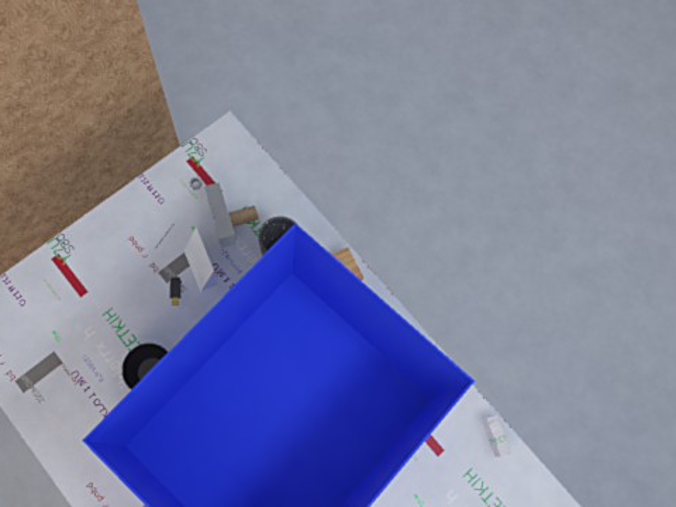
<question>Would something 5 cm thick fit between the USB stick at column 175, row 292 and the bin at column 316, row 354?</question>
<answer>yes</answer>
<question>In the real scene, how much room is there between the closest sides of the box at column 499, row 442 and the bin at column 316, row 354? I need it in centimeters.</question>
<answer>8 cm</answer>
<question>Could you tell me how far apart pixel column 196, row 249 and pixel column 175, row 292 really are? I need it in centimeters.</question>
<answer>8 cm</answer>
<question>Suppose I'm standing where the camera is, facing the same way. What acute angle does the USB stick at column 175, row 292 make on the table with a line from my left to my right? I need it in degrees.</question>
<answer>88°</answer>
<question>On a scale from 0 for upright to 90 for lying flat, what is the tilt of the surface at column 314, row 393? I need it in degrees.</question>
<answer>90°</answer>
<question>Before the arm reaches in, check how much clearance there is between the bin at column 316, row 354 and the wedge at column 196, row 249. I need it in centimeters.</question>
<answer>8 cm</answer>
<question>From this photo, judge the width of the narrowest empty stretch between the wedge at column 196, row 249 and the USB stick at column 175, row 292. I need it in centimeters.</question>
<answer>2 cm</answer>
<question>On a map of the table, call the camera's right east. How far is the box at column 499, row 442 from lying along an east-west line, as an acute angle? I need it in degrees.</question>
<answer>73°</answer>
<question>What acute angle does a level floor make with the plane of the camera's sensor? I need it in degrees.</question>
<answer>17°</answer>
